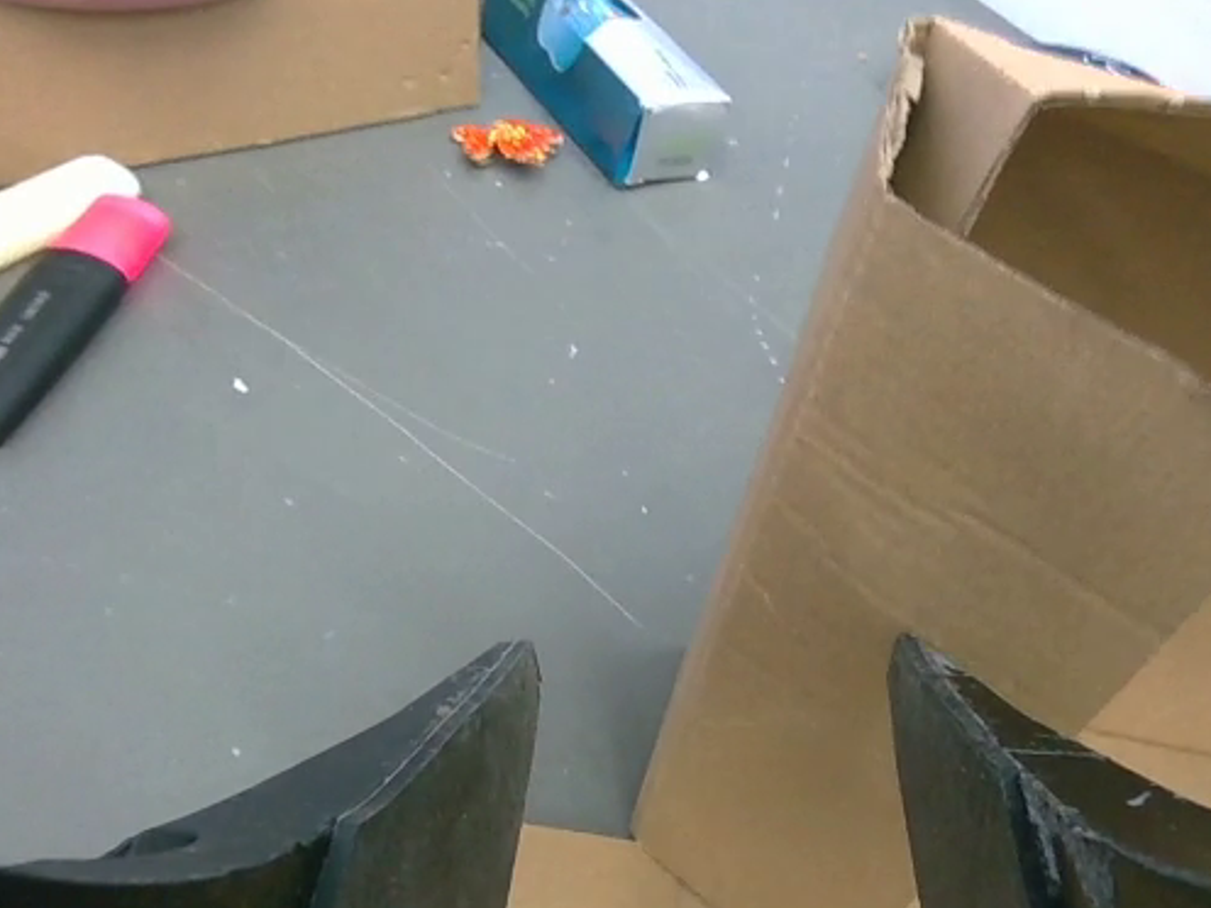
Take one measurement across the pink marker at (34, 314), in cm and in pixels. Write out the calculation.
True size ≈ 2.7 cm
Edge pixels: (10, 294), (79, 352)
Apparent size = √((79 - 10)² + (352 - 294)²) = 90 px
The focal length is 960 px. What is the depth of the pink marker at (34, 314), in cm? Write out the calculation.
Depth = focal length × true size / apparent size = 960 × 2.7 / 90 = 28.8 cm
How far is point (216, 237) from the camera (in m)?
0.35
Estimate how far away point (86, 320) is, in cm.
29.6
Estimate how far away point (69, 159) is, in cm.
34.4
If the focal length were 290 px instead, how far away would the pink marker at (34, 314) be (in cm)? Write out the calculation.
Depth = focal length × true size / apparent size = 290 × 2.7 / 90 = 8.7 cm
